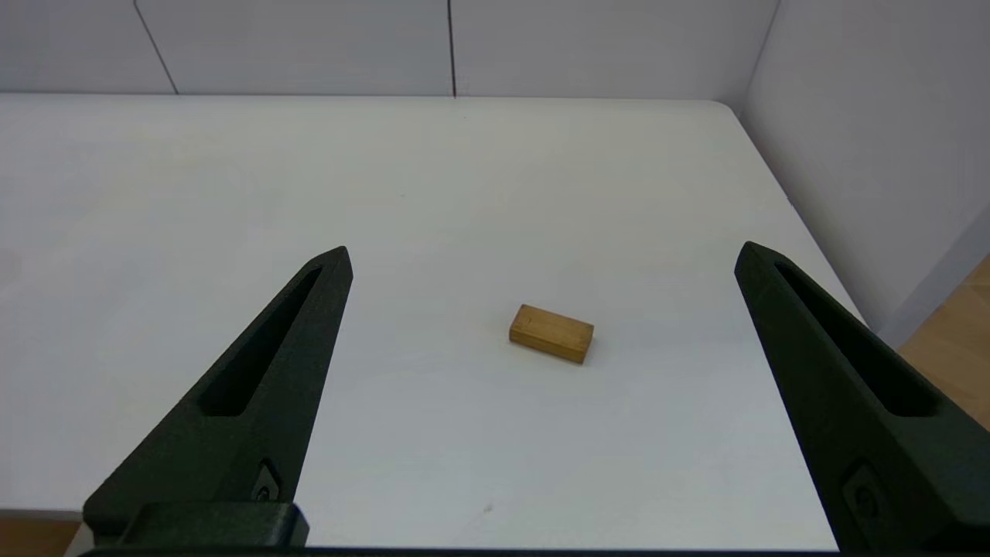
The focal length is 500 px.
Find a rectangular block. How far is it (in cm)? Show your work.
Location: (551, 333)
Edge pixels: (512, 320), (590, 346)
Size in the image = √((590 - 512)² + (346 - 320)²) = 82 px
Real size ≈ 5.7 cm
Distance = focal length · real size / size in the image = 500 · 5.7 / 82 = 34.8 cm
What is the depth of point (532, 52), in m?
0.62
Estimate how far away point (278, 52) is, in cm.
63.3
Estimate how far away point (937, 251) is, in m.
0.33
